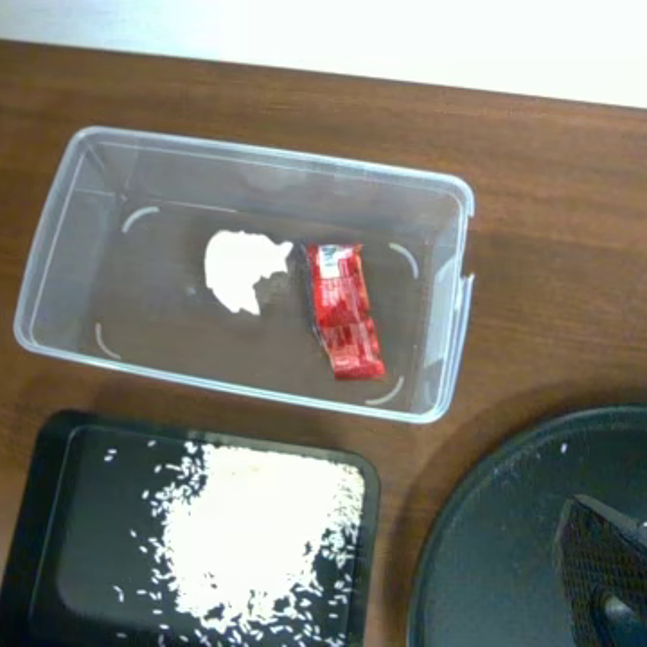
Compute the distance along the gripper's forward axis from the finger tips to the red wrapper.
[A] 8.3 cm
[B] 37.7 cm
[C] 80.4 cm
[D] 17.7 cm
[B] 37.7 cm
Which way and how far, horizontally and vertically, to line the fingers up with the black tray seen at (74, 554)?
[A] left by 16.6 cm / up by 30.2 cm
[B] right by 16.6 cm / down by 30.2 cm
[C] right by 16.6 cm / up by 30.2 cm
[D] left by 16.6 cm / down by 30.2 cm
[D] left by 16.6 cm / down by 30.2 cm
I'm aiming for the red wrapper: left or right from here?
[A] left
[B] right
[B] right
